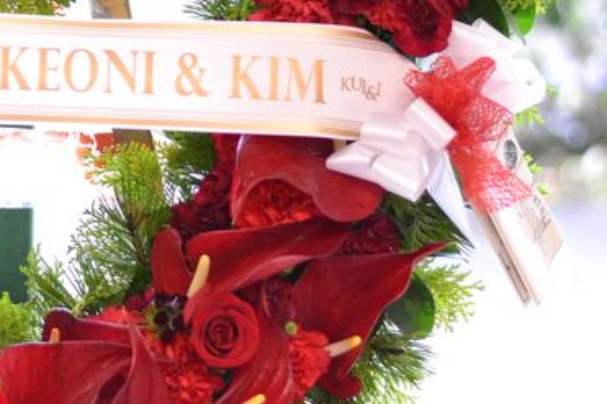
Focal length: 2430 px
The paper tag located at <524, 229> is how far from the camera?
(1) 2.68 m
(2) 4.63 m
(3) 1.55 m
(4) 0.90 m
(3)
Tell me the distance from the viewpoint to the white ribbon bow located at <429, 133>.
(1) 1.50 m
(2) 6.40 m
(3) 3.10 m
(1)
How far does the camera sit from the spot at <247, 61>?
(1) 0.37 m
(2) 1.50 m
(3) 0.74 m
(2)
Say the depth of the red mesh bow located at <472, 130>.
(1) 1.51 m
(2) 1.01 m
(1)
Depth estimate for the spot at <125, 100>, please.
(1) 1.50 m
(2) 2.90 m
(1)
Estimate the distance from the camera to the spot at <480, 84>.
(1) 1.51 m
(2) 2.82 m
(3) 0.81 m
(1)
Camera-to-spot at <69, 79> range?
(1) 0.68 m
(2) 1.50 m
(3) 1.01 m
(2)
